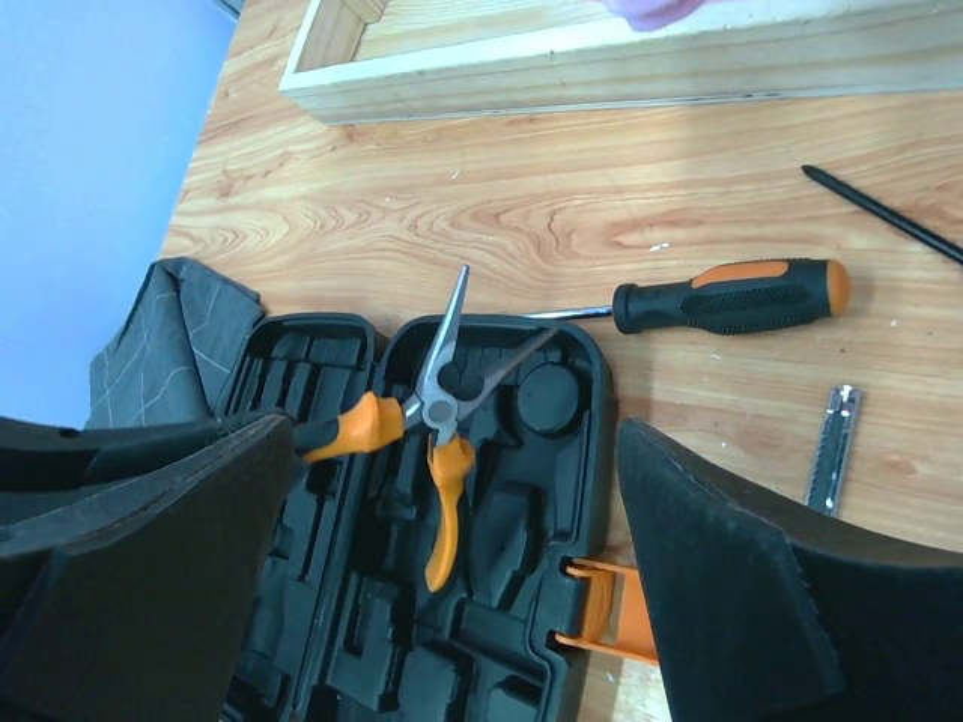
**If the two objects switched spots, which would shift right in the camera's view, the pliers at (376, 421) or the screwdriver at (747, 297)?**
The pliers.

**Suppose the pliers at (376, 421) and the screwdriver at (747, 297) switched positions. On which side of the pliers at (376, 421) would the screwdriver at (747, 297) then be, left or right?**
Left.

